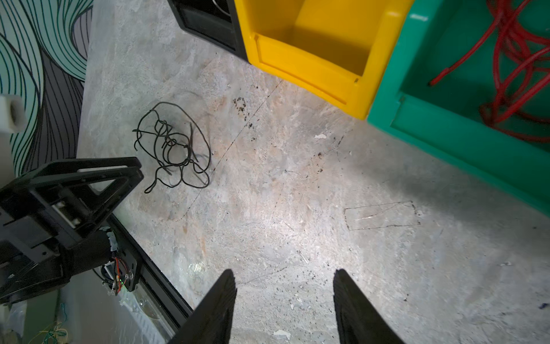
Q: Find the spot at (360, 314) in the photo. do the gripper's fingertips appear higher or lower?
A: higher
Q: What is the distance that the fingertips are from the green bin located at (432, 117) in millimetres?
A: 116 mm
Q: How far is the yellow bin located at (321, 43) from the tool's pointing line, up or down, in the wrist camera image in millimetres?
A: up by 104 mm
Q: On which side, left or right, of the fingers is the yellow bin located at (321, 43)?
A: right
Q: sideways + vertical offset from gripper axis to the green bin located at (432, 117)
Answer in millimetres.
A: right by 85 mm; up by 63 mm
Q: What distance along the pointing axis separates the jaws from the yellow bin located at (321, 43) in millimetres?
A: 146 mm
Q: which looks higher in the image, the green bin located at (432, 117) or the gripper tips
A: the green bin located at (432, 117)
